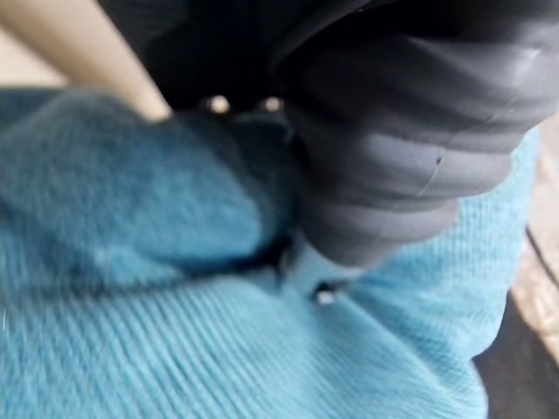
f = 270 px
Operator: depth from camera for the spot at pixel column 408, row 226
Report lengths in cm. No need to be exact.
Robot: 7 cm
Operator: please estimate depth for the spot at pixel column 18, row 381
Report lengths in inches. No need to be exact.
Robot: 2 in
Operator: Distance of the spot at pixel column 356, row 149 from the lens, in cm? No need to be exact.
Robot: 6 cm
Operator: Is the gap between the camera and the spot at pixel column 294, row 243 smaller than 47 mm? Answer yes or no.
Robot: no
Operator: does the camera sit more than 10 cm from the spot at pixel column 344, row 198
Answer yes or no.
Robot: no
